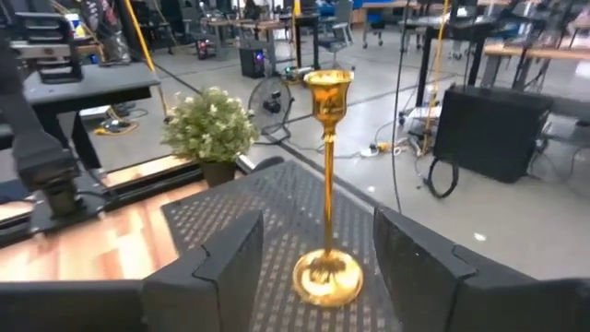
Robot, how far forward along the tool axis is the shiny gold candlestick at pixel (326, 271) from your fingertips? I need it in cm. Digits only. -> 13.1
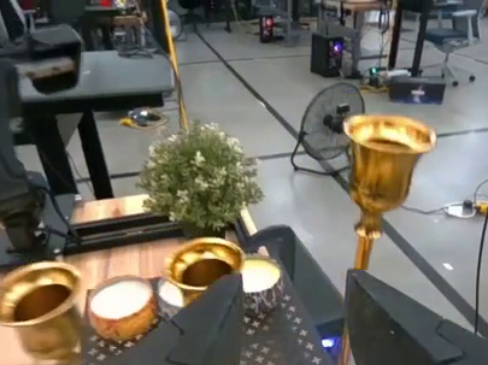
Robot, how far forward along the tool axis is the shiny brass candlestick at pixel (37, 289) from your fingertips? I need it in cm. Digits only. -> 3.7
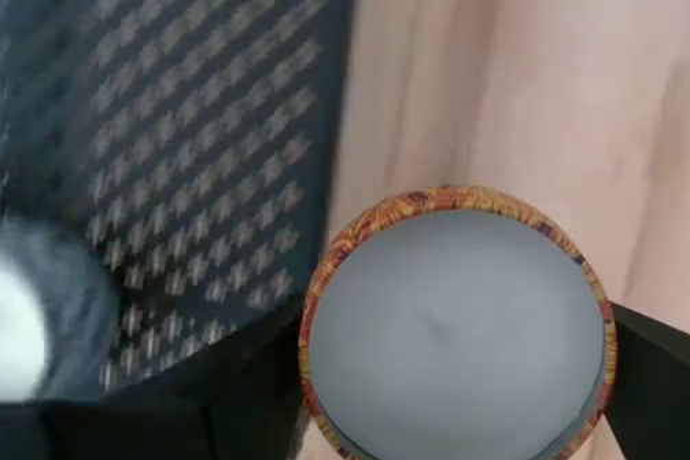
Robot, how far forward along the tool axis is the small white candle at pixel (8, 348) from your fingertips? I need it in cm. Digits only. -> 1.7
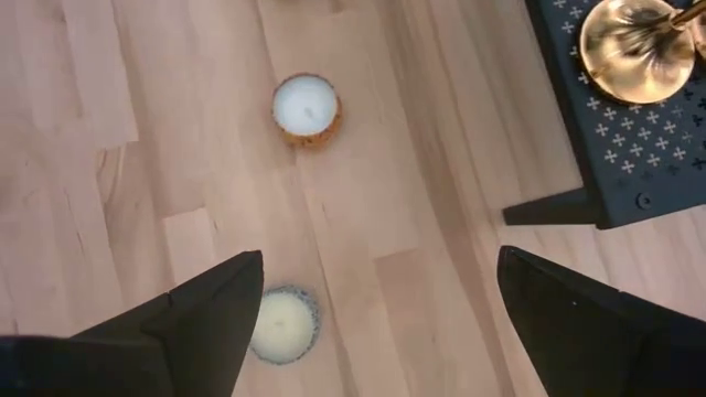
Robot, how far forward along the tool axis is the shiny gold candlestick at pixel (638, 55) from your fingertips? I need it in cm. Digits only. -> 11.5
